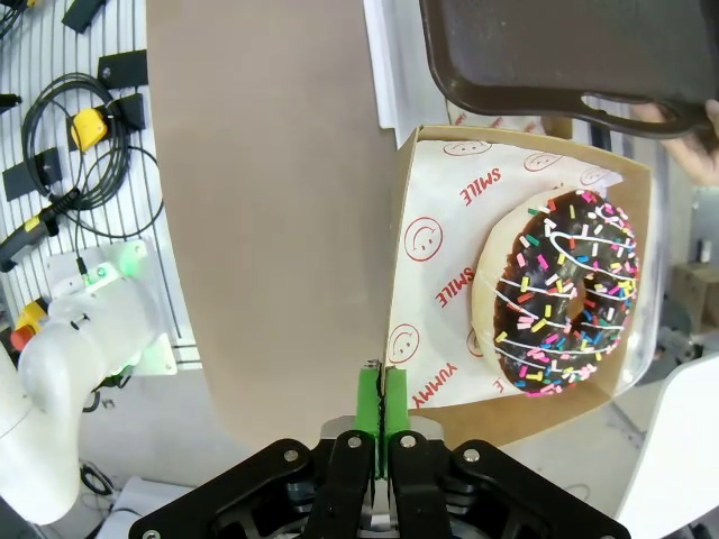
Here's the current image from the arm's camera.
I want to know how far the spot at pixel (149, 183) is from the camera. It's roughly 56.5 cm from the lens.
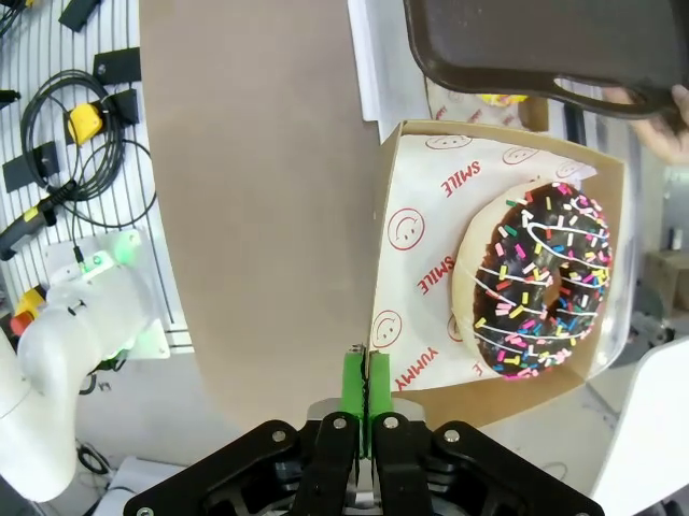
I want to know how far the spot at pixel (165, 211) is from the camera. It's roughly 44.0 cm from the lens.
